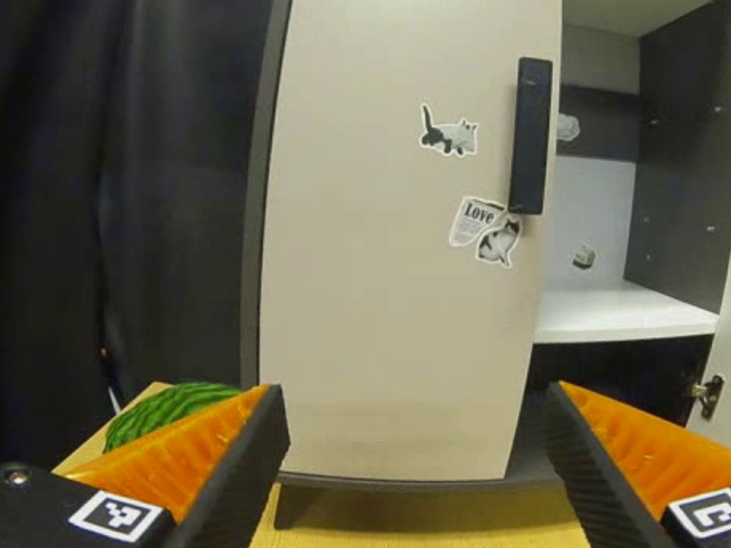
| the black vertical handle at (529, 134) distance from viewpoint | 37 centimeters |
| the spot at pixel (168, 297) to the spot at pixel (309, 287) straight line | 57 centimeters |
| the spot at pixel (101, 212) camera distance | 86 centimeters |
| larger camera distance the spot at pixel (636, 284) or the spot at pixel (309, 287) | The spot at pixel (636, 284) |
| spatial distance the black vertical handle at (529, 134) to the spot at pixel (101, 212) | 80 centimeters |
